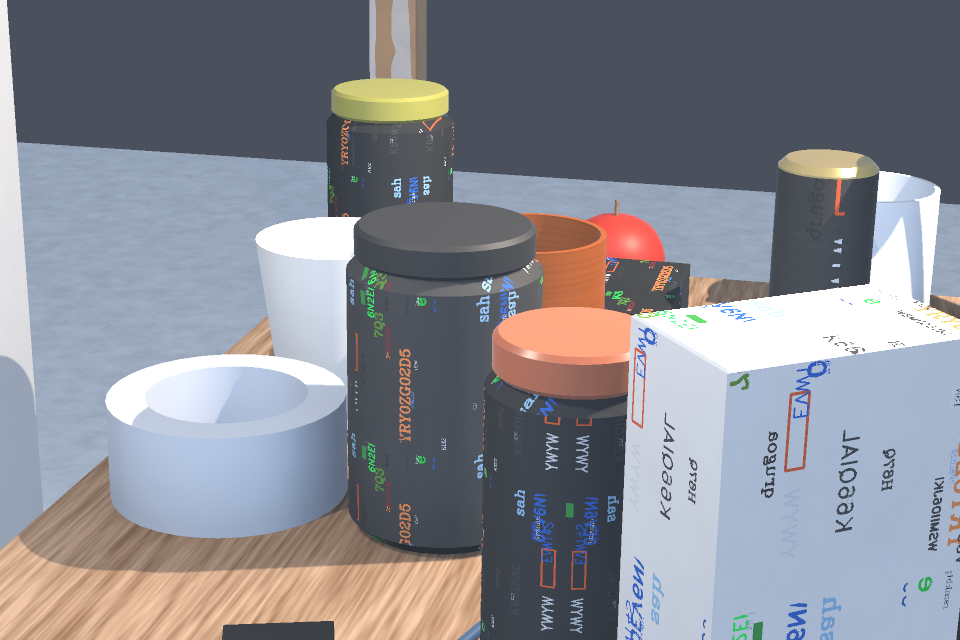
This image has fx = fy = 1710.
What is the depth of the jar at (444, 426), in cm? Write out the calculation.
Real size ≈ 15.6 cm
Edge pixels: (444, 202), (444, 553)
Size in the image = 553 − 202 = 351 px
Distance from the camera = focal length × real size ÷ size in the image = 1710 × 15.6 ÷ 351 = 76.0 cm
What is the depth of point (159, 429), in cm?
76.0
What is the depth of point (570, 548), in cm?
58.1
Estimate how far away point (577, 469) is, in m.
0.57
